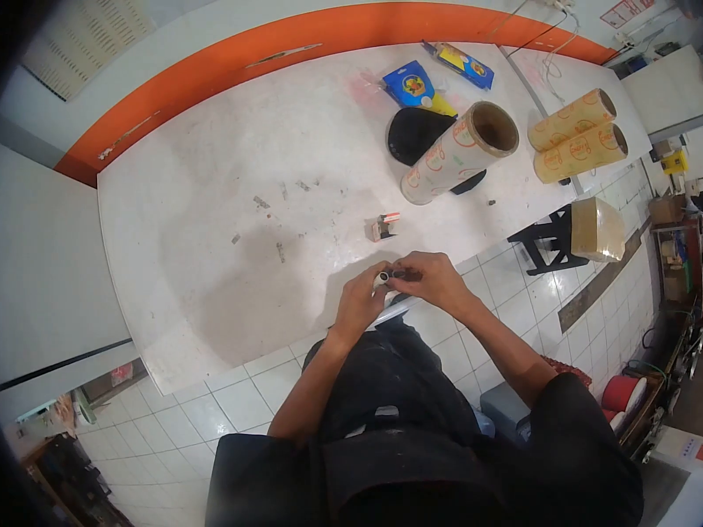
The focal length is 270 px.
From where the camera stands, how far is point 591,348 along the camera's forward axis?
1.488 m

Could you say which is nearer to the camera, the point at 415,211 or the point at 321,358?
the point at 321,358

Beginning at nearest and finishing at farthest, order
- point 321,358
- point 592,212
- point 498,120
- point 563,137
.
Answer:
1. point 498,120
2. point 321,358
3. point 563,137
4. point 592,212

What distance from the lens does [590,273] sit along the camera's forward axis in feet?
4.889

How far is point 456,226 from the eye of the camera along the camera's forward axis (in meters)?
0.616

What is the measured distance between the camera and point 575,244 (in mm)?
972

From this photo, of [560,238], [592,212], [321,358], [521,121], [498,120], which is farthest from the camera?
[560,238]

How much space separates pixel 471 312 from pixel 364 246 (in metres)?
0.283

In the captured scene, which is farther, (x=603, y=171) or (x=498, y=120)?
(x=603, y=171)

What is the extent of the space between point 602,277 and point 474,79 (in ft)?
6.681

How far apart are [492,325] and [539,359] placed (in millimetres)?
99

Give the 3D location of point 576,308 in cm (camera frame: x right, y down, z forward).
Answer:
(167.7, 34.7, 148.2)

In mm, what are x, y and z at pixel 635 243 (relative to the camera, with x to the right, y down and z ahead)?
(2817, -207, 1537)

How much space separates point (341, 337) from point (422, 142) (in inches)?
19.21

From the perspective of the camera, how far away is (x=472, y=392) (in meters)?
1.472

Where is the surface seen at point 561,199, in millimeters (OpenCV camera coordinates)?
(665, -210, 654)

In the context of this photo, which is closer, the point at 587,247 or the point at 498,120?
the point at 498,120

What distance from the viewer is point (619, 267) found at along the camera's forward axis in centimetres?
152.8

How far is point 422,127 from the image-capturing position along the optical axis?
59.0 centimetres

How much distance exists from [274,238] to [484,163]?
43.2 centimetres

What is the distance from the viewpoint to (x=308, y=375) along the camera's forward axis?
41.1 centimetres

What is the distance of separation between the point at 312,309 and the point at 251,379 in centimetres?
105.5

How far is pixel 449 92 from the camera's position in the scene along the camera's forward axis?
0.619 m
